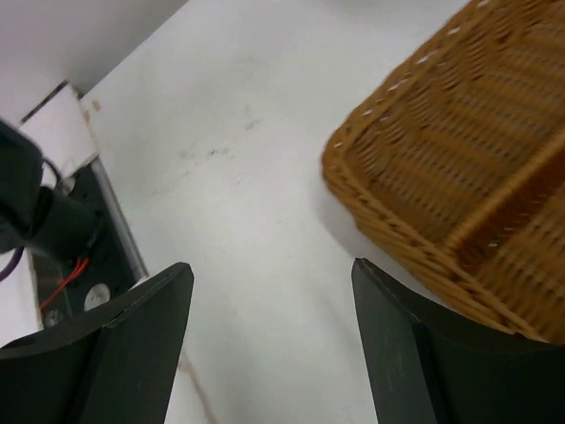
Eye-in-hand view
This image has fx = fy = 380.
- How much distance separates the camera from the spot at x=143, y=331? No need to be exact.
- 96 mm.
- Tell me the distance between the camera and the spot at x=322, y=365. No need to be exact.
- 246 mm.
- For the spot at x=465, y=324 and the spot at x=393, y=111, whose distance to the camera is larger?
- The spot at x=393, y=111.
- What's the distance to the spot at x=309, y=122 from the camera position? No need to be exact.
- 340 mm.
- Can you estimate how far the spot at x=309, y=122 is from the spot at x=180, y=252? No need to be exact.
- 165 mm.
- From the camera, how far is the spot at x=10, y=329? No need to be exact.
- 389 mm.
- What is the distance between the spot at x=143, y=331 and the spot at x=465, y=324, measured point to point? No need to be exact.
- 78 mm.
